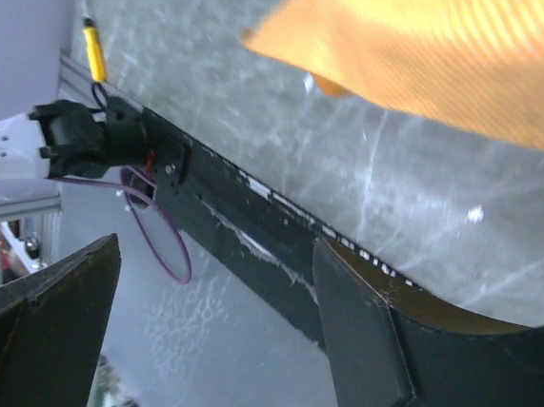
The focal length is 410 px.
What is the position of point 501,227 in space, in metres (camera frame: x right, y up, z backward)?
(0.159, -0.017, -0.303)

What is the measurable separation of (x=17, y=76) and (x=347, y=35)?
71.2 centimetres

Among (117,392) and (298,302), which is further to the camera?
(117,392)

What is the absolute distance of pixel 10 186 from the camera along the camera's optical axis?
0.758 meters

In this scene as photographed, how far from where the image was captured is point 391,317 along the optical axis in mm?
81

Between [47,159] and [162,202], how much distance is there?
0.166 m

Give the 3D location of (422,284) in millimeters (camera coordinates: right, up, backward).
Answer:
(120, -65, -347)

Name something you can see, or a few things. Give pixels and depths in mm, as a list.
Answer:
- pillowcase (470,51): 114 mm

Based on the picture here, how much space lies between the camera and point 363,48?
0.466 feet

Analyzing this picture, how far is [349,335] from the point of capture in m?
0.109

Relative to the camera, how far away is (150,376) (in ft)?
2.209

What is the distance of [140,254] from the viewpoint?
24.70 inches

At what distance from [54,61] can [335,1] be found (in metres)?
0.707

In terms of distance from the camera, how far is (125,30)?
563 millimetres

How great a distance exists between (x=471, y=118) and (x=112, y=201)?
0.620m

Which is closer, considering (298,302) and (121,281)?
(298,302)

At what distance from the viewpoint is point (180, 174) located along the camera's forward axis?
0.520 meters
